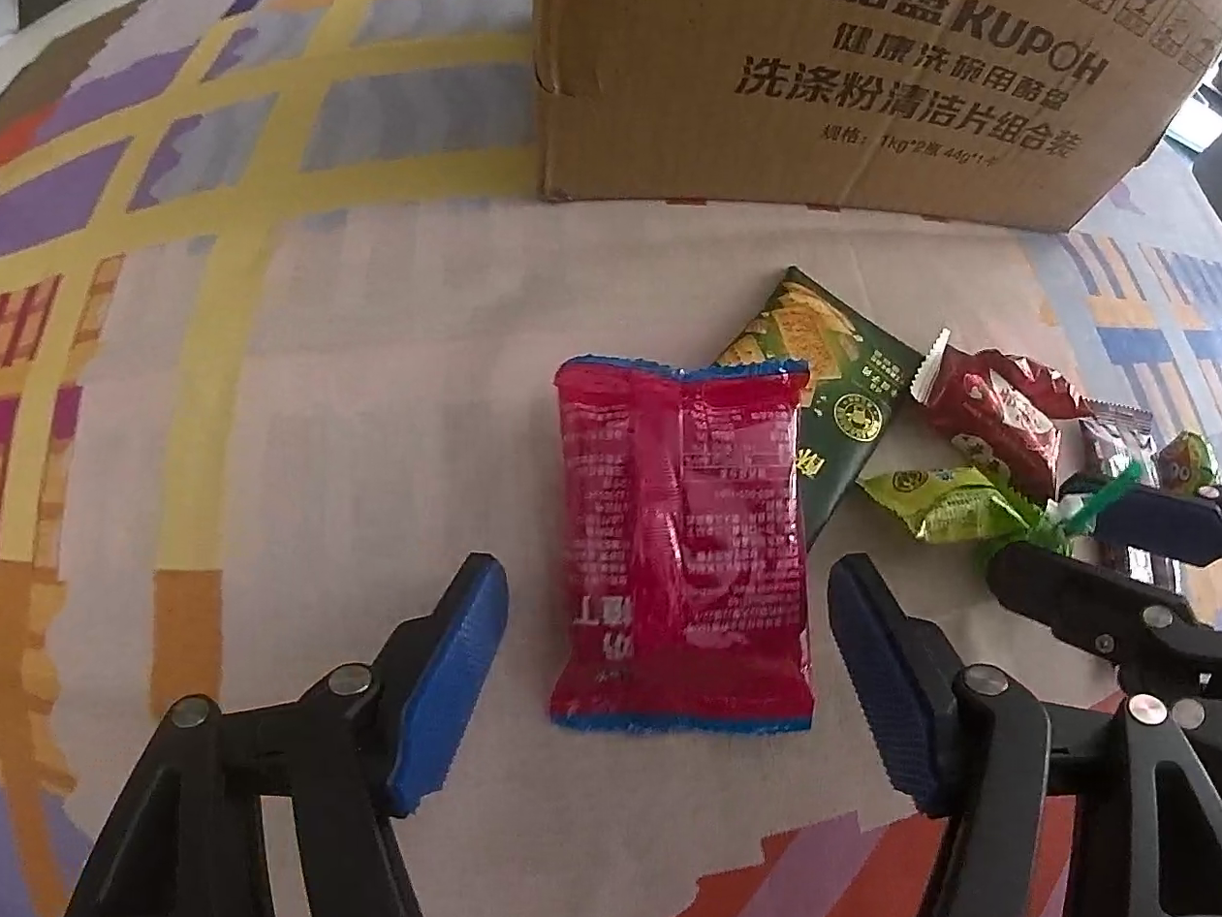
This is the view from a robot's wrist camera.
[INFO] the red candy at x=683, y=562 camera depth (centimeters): 11.2
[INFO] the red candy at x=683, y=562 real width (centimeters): 4.8
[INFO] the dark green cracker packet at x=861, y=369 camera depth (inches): 6.1
